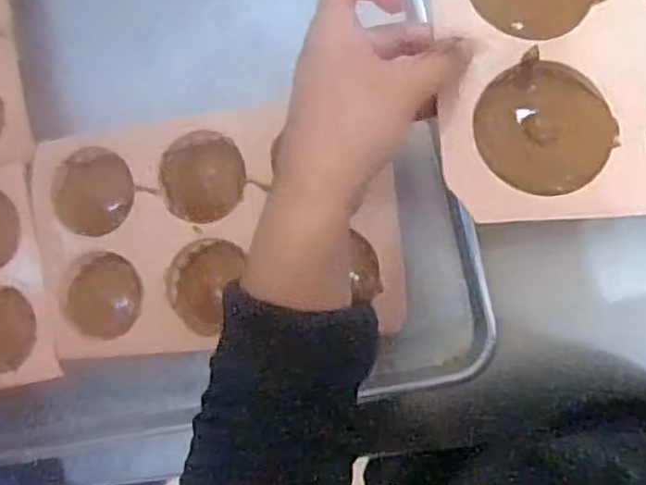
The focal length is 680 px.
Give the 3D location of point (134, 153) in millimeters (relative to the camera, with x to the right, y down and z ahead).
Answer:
(-143, -68, 505)

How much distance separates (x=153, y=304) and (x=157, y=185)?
0.089 meters

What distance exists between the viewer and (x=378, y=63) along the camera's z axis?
309mm

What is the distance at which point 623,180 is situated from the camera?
0.345 meters

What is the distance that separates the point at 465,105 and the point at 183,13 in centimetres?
28.8

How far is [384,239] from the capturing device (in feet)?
1.533

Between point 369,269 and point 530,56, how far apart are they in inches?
7.06

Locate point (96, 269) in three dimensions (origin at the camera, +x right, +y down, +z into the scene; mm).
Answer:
(-170, 20, 503)

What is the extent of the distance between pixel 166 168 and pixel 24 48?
15.6 cm

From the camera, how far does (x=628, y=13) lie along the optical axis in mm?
349

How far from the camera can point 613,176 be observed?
1.135 feet

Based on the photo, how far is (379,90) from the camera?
0.307 m

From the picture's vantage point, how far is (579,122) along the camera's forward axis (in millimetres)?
347

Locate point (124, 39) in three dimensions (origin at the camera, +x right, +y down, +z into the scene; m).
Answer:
(-0.157, -0.161, 0.528)

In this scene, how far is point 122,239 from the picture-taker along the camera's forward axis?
1.646 feet

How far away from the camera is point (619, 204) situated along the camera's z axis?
346 mm
